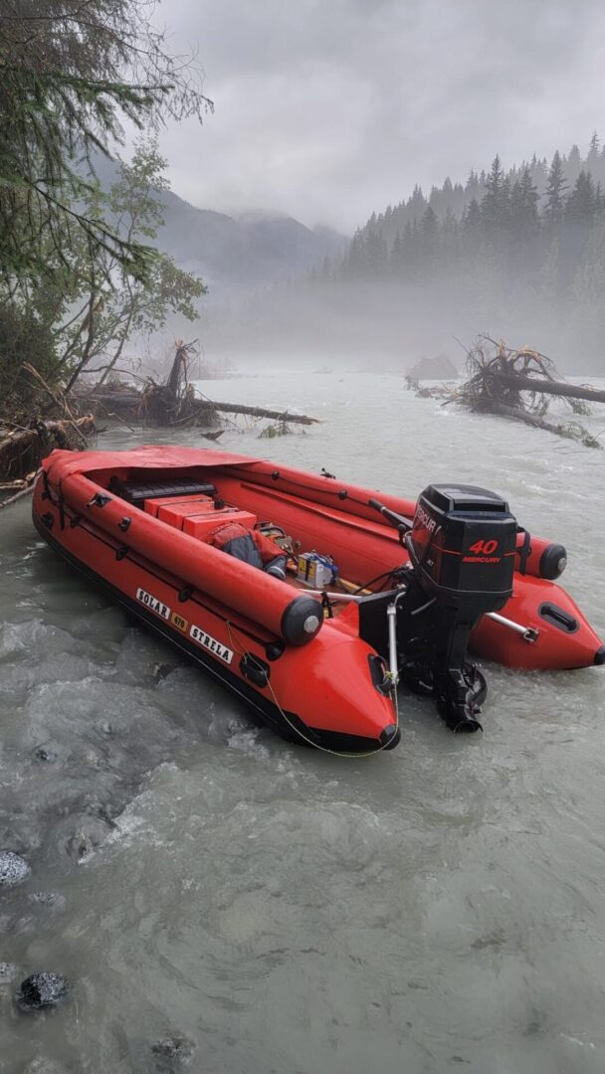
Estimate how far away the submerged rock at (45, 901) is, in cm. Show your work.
Edges: (28, 895), (65, 902)
Physical span ~ 12.5 cm
Span in pixels = sqrt((65 - 28)**2 + (902 - 895)**2) = 38 px
Focal length ~ 610 px
Depth = focal length * physical span / span in pixels = 610 * 12.5 / 38 = 200.7 cm
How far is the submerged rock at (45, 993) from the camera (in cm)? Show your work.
Edges: (17, 991), (67, 991)
Physical span ~ 14.4 cm
Span in pixels = 67 - 17 = 50 px
Depth = focal length * physical span / span in pixels = 610 * 14.4 / 50 = 175.7 cm
